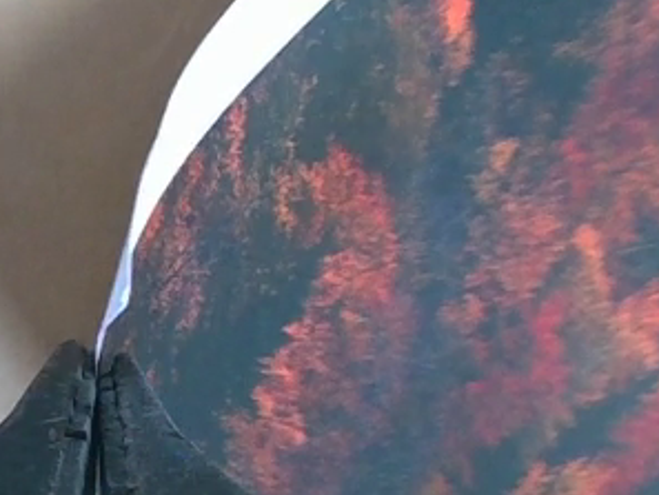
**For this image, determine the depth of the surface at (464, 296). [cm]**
24 cm

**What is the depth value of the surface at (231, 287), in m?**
0.21 m

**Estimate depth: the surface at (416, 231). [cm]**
23 cm

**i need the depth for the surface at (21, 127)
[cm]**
17 cm

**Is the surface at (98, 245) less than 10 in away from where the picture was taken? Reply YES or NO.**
YES

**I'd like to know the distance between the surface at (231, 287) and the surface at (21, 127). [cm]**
6 cm

